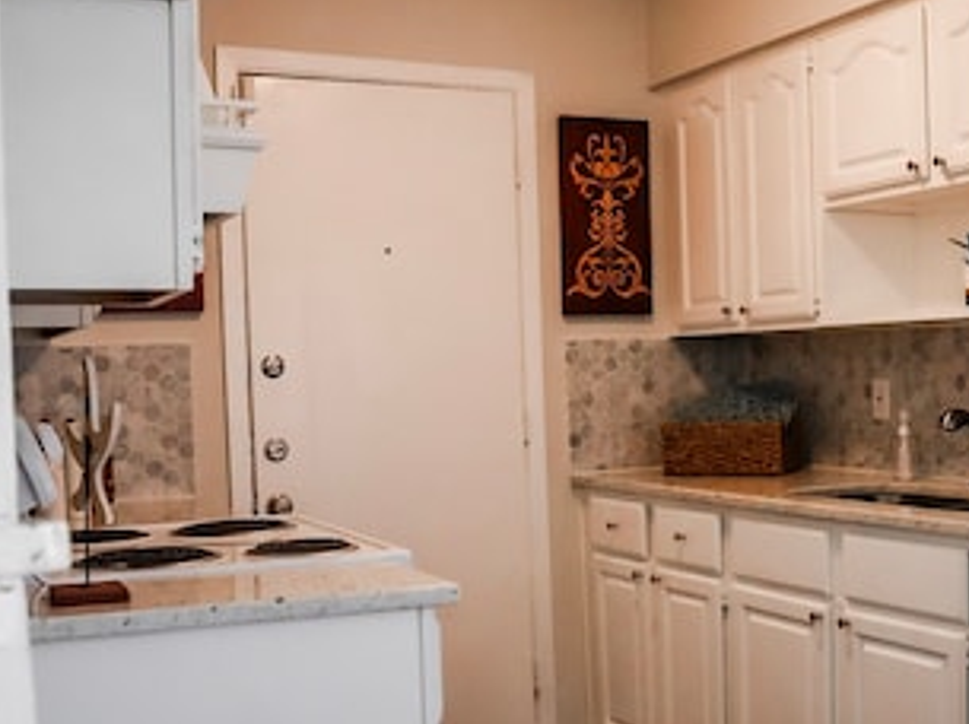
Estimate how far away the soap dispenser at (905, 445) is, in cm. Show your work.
Edges: (903, 409), (903, 481)
Actual size ≈ 19.8 cm
Size in pixels = 481 - 409 = 72 px
Focal length ≈ 1420 px
Distance = focal length * actual size / size in pixels = 1420 * 19.8 / 72 = 390.5 cm
